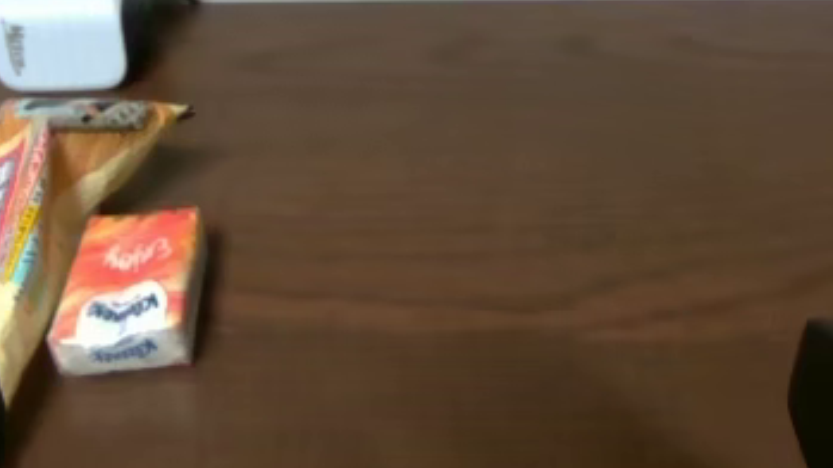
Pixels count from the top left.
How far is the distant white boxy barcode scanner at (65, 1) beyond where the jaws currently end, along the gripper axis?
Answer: Approx. 0.392 metres
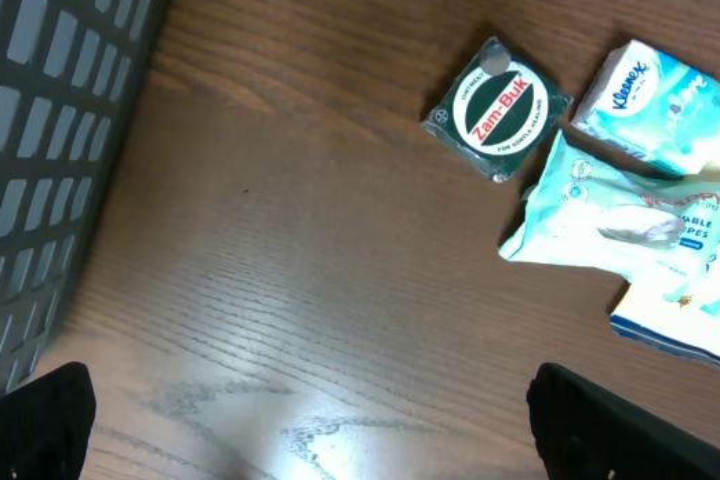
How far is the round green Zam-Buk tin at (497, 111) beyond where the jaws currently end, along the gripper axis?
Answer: Approx. 0.200 metres
